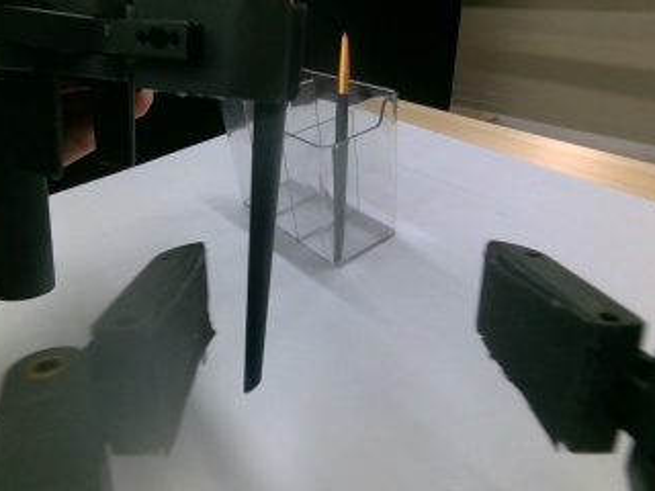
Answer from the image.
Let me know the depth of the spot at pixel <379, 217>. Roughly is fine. 0.30 meters
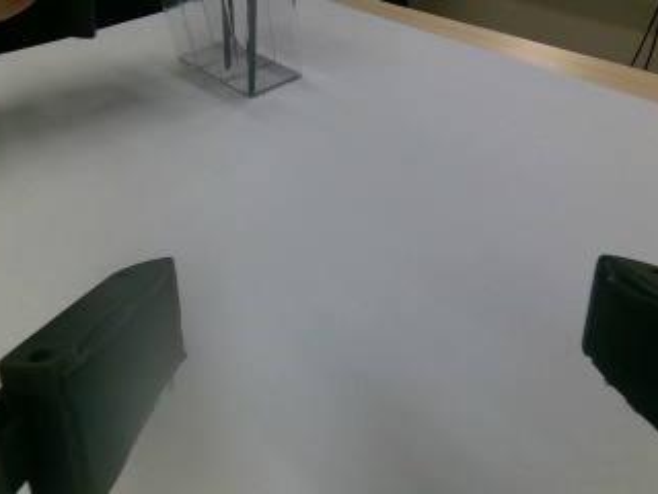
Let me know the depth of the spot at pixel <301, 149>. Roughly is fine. 0.31 meters
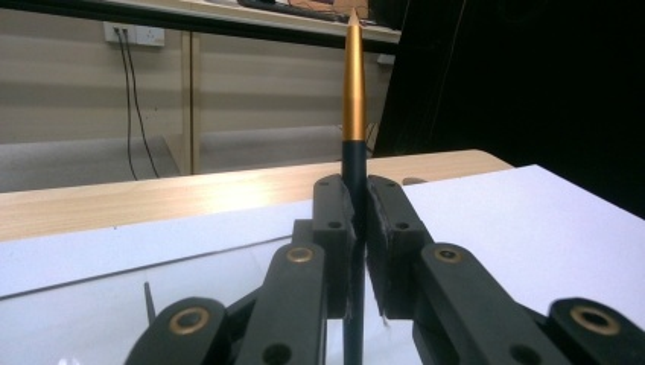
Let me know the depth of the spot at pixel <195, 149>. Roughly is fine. 1.40 meters
